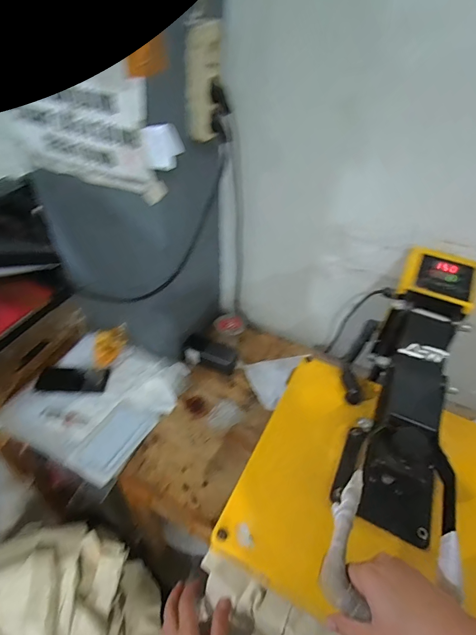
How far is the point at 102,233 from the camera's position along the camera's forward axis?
0.755m

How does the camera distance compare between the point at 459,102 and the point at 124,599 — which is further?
the point at 124,599

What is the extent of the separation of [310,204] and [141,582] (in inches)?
38.14

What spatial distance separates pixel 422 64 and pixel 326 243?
0.348m

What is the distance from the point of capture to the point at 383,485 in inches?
20.70

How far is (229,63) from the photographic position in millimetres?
653

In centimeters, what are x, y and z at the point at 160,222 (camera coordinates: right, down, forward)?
(-14.5, -17.9, 67.7)

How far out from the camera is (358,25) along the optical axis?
0.584 meters

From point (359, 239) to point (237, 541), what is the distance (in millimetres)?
612

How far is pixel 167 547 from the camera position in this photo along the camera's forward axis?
1.155 metres

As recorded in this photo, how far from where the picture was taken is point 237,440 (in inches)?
30.29

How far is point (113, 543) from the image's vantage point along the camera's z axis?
803 mm

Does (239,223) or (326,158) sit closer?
(326,158)

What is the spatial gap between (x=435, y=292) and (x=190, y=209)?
479 millimetres

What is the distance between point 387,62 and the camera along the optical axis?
0.604 metres

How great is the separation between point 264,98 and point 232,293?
440mm

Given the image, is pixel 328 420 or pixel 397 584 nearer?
pixel 397 584

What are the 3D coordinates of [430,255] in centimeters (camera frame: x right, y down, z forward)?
(37.8, -12.2, 70.6)

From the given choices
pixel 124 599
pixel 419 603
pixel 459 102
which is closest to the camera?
pixel 419 603

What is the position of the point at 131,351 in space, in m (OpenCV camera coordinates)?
(-0.264, 0.085, 0.893)

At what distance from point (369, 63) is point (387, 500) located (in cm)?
70.1

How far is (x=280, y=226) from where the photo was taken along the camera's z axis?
829 mm

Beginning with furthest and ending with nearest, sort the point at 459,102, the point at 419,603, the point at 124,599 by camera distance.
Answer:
the point at 124,599
the point at 459,102
the point at 419,603
